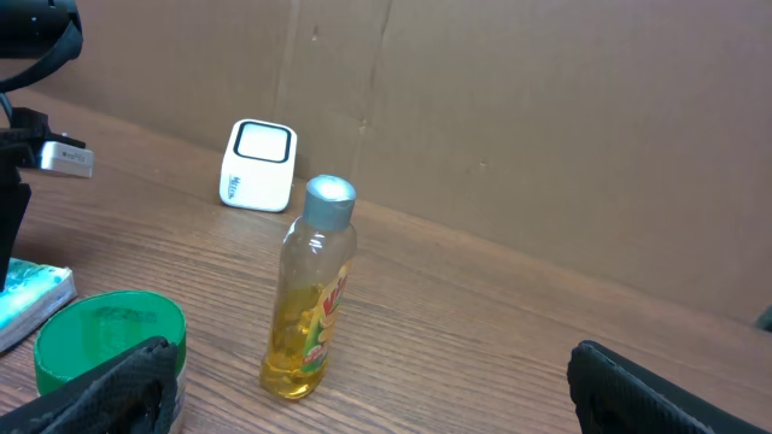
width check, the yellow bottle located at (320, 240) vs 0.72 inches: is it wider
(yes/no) yes
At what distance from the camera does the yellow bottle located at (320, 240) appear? I'd say 24.0 centimetres.
